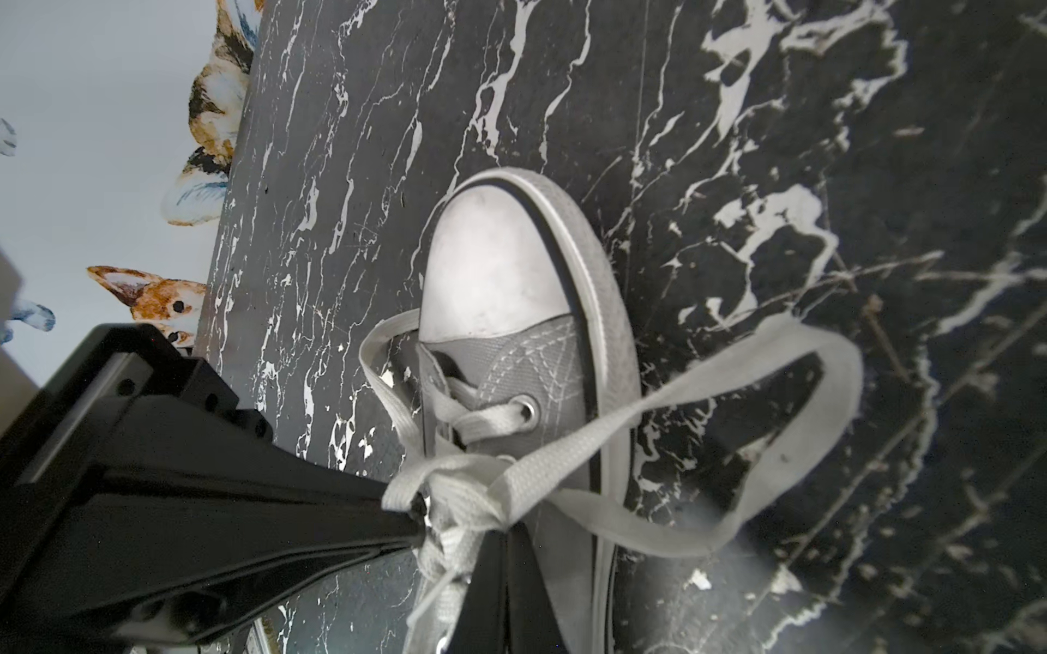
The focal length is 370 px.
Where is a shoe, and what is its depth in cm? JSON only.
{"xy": [518, 450], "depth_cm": 10.4}
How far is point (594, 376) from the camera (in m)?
0.104
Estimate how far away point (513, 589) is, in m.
0.070
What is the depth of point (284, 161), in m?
0.334
